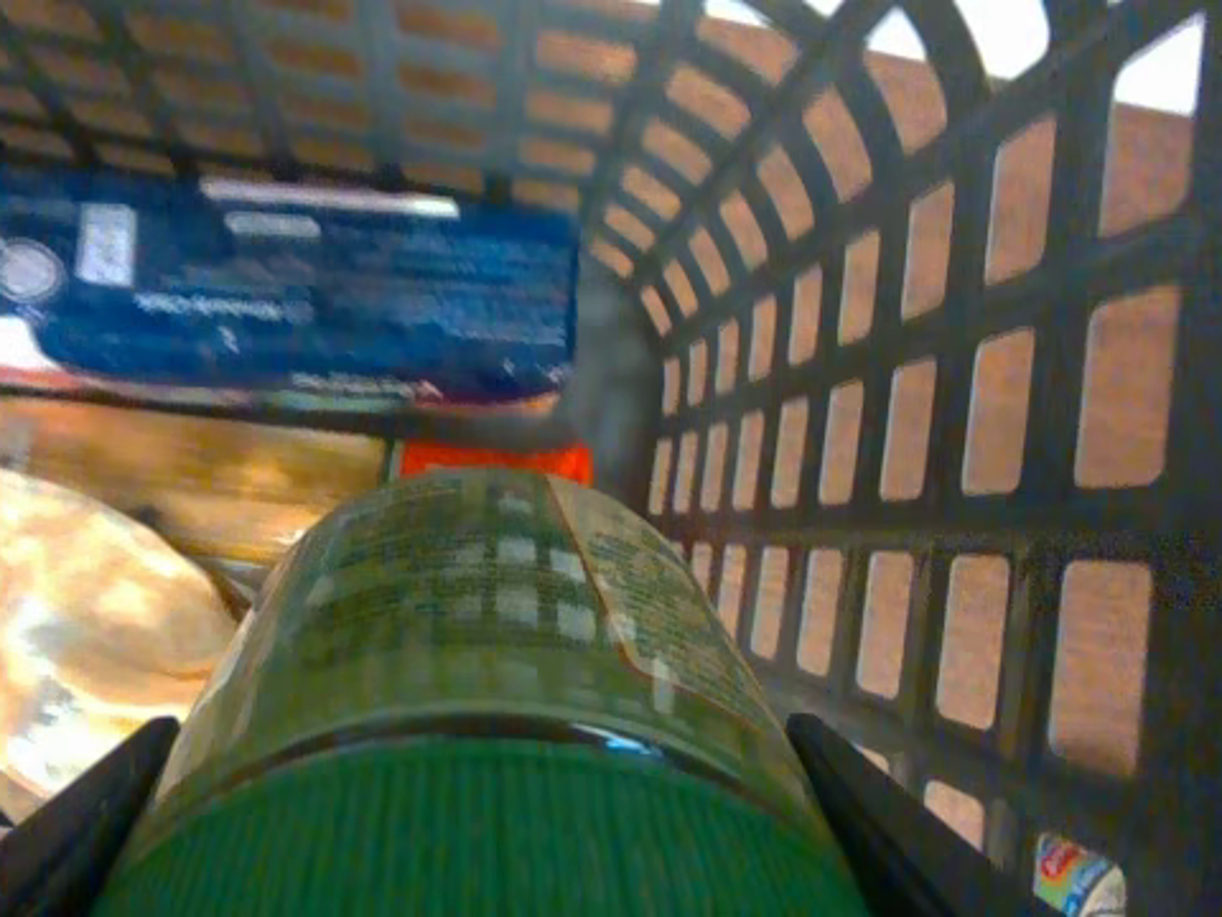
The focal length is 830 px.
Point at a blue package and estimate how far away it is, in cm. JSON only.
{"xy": [166, 291], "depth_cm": 23.7}
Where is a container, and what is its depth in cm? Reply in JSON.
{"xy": [737, 143], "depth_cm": 20.8}
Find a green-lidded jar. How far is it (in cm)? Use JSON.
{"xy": [482, 742], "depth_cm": 6.1}
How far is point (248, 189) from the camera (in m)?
0.241
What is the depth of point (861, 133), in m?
0.172
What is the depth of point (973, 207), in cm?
14.1
